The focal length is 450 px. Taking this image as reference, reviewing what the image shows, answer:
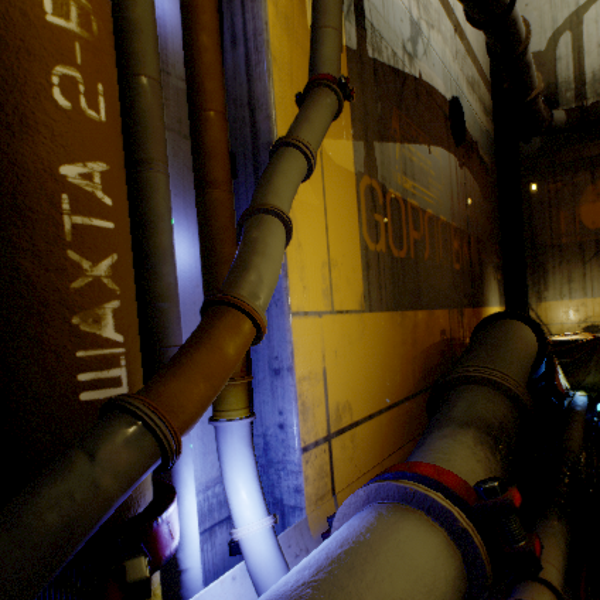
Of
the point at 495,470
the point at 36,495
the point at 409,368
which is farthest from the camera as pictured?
the point at 409,368

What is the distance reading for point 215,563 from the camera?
3.15 meters

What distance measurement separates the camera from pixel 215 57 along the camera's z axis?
3.11m

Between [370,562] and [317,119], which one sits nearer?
[370,562]

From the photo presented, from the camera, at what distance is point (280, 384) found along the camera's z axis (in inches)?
138

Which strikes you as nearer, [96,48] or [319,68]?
[96,48]

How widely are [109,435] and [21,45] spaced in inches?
58.9

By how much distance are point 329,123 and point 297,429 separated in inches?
89.6

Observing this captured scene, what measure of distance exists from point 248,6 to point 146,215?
2.17m

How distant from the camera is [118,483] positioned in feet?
4.49

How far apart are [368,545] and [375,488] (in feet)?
1.86

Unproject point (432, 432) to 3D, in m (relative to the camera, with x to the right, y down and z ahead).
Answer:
(1.10, 1.12, 3.70)

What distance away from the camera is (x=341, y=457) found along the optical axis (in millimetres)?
3913

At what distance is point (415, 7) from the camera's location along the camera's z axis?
681 cm

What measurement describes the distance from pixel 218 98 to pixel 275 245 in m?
1.29

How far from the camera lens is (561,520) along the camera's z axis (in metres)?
3.25

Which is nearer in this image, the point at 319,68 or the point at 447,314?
the point at 319,68

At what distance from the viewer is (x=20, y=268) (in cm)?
170

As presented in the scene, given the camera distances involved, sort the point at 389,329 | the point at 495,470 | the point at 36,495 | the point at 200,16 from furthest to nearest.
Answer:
the point at 389,329, the point at 495,470, the point at 200,16, the point at 36,495

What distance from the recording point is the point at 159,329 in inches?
98.4

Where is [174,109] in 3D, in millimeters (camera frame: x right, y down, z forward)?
(-887, -1325, 3314)

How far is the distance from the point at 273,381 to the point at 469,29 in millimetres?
9595

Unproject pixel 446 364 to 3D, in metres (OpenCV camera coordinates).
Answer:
(2.20, 1.00, 6.77)
